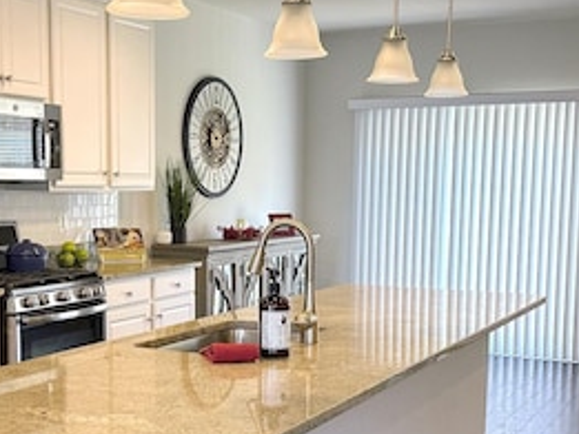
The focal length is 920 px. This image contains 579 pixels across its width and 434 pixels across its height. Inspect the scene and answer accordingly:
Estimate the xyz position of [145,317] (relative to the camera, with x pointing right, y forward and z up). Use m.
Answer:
(-0.80, 5.00, -0.56)

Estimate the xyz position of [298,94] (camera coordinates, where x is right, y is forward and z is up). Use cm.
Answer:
(6, 815, 106)

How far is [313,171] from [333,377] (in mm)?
6021

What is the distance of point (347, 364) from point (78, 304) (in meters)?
2.19

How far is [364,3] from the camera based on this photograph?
6658 millimetres

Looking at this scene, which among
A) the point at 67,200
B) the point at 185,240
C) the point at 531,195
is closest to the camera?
the point at 67,200

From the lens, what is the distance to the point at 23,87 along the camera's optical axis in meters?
4.45

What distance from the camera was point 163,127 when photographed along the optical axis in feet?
20.2

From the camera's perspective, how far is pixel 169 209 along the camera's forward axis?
20.1 ft

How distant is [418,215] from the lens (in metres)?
7.86

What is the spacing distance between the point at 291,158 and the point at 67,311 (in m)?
4.09

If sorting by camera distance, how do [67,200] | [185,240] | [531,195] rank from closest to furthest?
[67,200]
[185,240]
[531,195]

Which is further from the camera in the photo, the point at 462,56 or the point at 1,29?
the point at 462,56

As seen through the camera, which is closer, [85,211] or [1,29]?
[1,29]

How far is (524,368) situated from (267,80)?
9.95ft

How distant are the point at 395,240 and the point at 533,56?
5.93 ft

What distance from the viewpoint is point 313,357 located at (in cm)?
259

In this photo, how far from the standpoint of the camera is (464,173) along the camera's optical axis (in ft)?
25.2

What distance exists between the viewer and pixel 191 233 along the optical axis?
6.53 m

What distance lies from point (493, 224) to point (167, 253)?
304cm

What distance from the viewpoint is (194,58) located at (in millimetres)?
6508

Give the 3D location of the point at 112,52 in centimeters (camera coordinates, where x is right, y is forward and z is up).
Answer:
(-99, 512, 91)

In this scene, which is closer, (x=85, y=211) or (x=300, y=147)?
(x=85, y=211)
